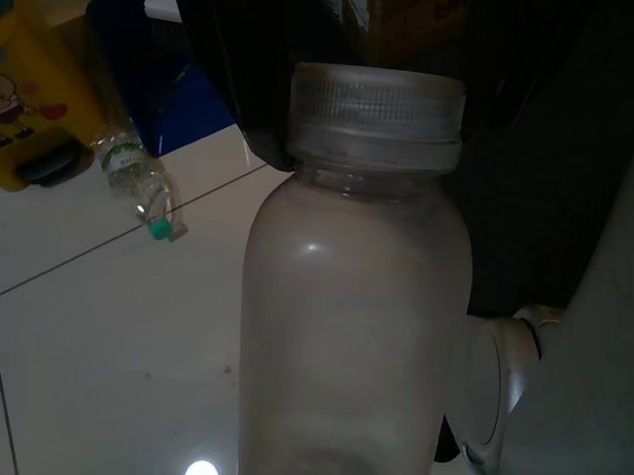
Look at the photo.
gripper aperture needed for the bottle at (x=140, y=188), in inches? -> 2.5 inches
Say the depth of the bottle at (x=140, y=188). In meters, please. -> 0.577 meters
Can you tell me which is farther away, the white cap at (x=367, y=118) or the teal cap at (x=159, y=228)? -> the teal cap
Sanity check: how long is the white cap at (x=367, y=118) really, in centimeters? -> 3.1 centimeters
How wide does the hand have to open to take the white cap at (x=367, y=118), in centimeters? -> 1.7 centimeters
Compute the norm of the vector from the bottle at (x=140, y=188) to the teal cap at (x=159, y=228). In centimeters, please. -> 7.1 centimeters
